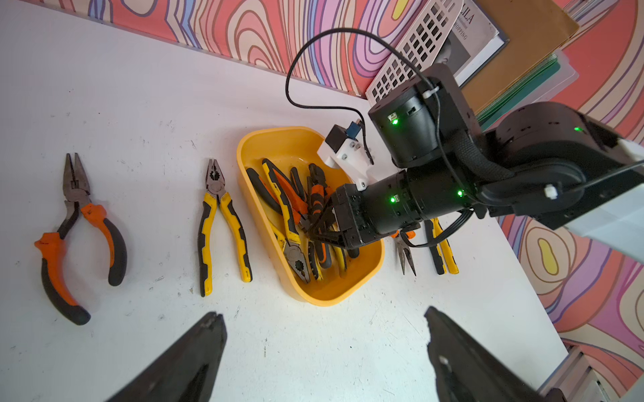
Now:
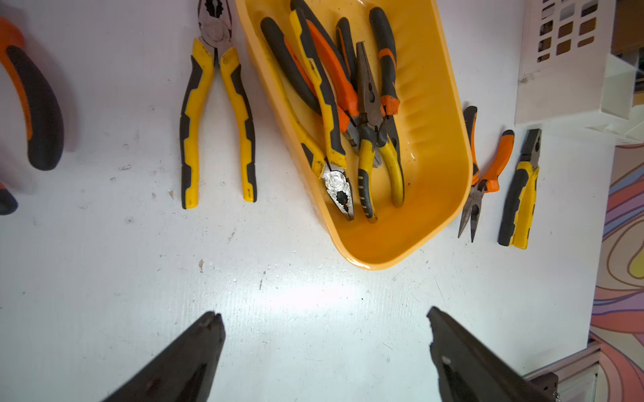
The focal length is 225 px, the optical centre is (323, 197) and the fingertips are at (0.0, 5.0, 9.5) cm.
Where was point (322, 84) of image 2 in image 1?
[281, 195]
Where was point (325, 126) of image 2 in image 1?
[284, 217]
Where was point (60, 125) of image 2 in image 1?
[126, 256]
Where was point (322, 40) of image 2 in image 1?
[279, 176]
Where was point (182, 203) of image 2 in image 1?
[201, 293]
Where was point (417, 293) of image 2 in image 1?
[394, 331]
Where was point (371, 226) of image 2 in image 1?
[321, 283]
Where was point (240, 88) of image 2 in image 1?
[233, 212]
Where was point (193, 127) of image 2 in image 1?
[207, 240]
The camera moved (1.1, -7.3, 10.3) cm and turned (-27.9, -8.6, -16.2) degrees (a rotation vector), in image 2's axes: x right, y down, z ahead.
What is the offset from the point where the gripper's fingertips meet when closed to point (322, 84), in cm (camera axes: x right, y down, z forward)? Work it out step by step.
Same point in image 1: (281, 195)
Lens distortion: small, but non-square pixels can throw off triangulation
Estimated depth ~ 18.7 cm
Right of the camera ~ -0.1 cm
Down from the camera ~ -8.8 cm
Offset = (right, down, depth) - fingertips = (-0.1, -8.8, 18.7) - (0.0, 5.0, 9.5) = (-0.1, -13.8, 9.2) cm
Would closing now pinch that exact spot? no
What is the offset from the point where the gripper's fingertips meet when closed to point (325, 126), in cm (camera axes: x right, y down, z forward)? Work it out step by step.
Same point in image 1: (284, 217)
Lens distortion: small, but non-square pixels can throw off triangulation
Estimated depth ~ 20.0 cm
Right of the camera ~ 0.2 cm
Down from the camera ~ -5.9 cm
Offset = (right, down, depth) - fingertips = (0.2, -5.9, 20.0) - (0.0, 5.0, 9.5) = (0.2, -10.9, 10.5) cm
Would closing now pinch that exact spot? no
